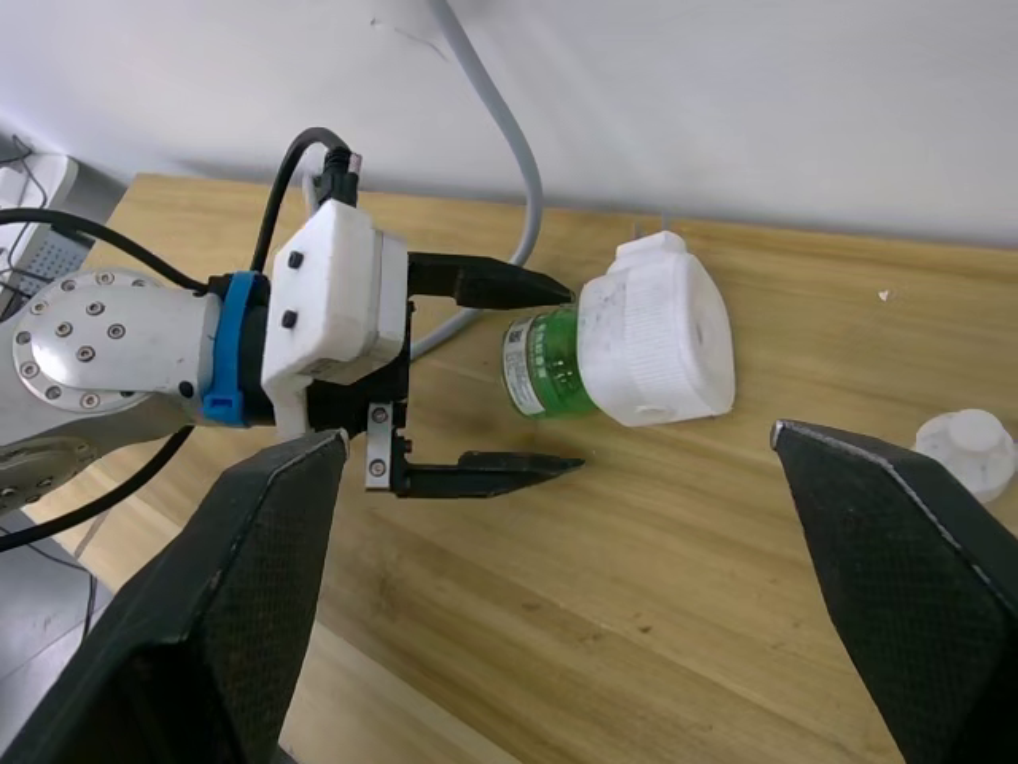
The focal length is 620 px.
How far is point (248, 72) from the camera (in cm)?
38.7
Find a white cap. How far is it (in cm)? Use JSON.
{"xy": [656, 333], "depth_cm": 22.3}
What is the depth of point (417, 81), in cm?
31.7
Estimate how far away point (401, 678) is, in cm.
26.6
